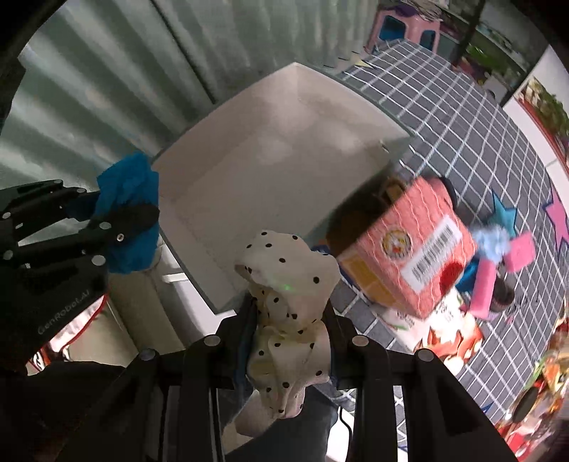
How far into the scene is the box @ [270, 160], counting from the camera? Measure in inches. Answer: 12.0 in.
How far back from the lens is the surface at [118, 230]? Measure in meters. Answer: 0.106 m.
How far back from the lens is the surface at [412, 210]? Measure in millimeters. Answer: 161 mm.
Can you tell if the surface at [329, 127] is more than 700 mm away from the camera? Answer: No.
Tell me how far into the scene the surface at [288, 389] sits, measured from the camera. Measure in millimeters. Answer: 76 mm.
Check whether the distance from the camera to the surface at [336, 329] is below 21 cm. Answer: Yes.
